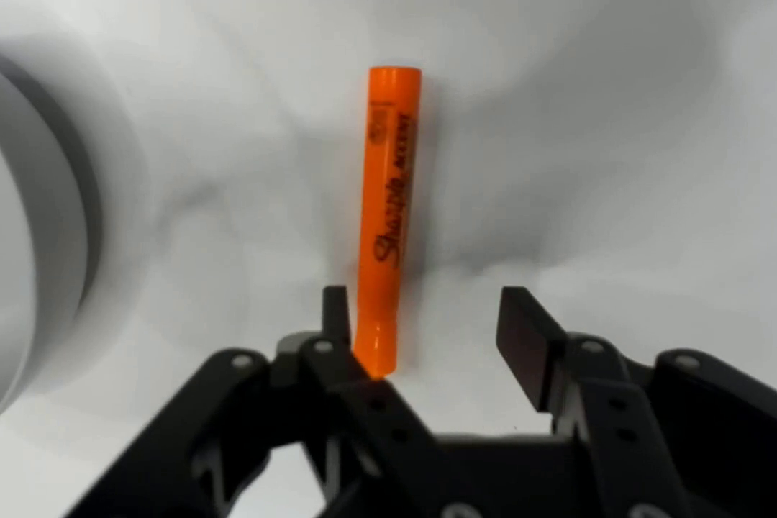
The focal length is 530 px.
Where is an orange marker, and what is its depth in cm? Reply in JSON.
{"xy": [388, 216], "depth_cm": 18.9}
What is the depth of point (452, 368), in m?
0.222
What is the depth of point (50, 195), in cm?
18.2
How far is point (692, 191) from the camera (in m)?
0.187
